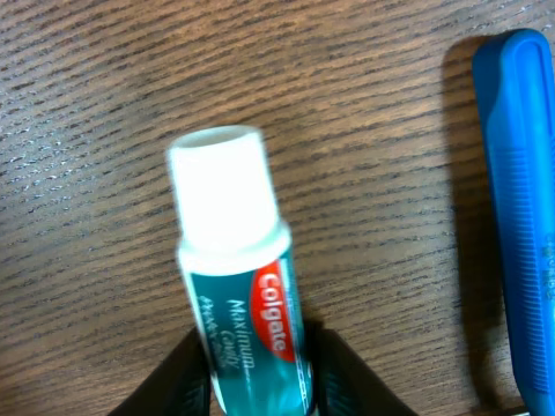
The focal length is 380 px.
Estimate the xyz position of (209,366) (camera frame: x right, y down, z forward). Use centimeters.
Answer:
(-1.5, 3.6, 8.4)

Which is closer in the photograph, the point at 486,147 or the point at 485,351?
the point at 486,147

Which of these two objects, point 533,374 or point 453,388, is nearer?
point 533,374

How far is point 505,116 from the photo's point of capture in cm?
6.9

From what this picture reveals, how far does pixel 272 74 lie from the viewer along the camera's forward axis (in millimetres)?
74

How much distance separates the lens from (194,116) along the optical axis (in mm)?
77

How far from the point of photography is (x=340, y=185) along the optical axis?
0.273 feet

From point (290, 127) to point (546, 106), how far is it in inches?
1.83

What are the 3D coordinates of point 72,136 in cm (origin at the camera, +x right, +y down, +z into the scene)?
(-4.3, -1.5, 7.7)

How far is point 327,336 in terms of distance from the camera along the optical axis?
0.09m

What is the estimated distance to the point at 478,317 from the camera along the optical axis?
97 millimetres

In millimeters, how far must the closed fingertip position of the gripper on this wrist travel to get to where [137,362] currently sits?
35

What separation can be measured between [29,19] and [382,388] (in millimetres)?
92

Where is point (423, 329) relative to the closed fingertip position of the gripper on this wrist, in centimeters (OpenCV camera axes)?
(4.0, -0.3, 0.3)

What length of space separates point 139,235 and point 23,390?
5.8 centimetres

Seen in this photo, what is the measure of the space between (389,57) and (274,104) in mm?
24

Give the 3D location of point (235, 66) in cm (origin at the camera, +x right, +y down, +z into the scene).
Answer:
(-0.8, -2.8, 7.3)

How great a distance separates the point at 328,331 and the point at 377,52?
0.204ft

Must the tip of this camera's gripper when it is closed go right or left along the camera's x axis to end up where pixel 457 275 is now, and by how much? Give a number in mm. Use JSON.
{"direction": "right", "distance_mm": 46}

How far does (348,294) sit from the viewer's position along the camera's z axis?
9.3 cm

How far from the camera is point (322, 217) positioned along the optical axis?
0.281 ft

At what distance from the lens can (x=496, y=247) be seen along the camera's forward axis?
9.0cm

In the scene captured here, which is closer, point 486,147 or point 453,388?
point 486,147
